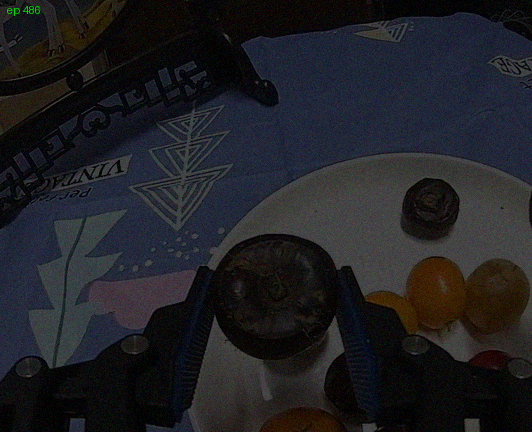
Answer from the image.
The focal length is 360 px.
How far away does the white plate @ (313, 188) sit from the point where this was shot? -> About 251mm.
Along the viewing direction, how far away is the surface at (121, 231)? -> The camera is 302mm from the surface at (121, 231).
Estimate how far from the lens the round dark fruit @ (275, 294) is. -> I'd say 107mm.
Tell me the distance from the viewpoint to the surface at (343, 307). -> Its depth is about 104mm.
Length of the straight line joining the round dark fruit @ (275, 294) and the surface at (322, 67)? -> I get 401mm.
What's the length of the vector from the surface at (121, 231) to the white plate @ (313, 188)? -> They're about 171mm apart.
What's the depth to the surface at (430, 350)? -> The depth is 76mm.
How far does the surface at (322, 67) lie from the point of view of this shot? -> It's about 438mm away.
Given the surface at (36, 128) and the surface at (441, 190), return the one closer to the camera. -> The surface at (441, 190) sits closer.
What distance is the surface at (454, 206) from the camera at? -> Approximately 216mm.
